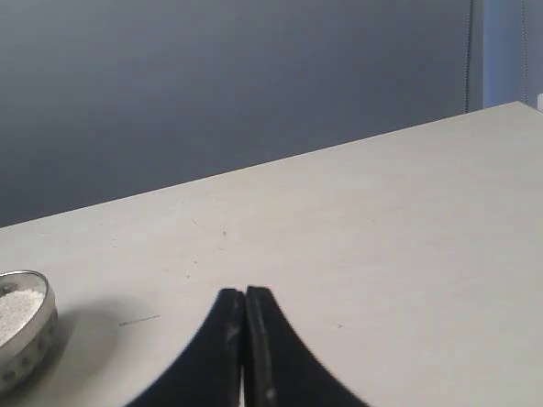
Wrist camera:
How far vertically does the bowl at (20, 350) sit from the gripper's forward line, in the gripper's own frame, in cm? Answer: 17.6 cm down
What's the sideways correction so the jaws line up with the bowl at (20, 350), in cm? Answer: 18.4 cm to the left
If the end effector travels 40 cm straight along where it's pointed, does it stop short of the bowl at (20, 350)? Yes or no? Answer: no
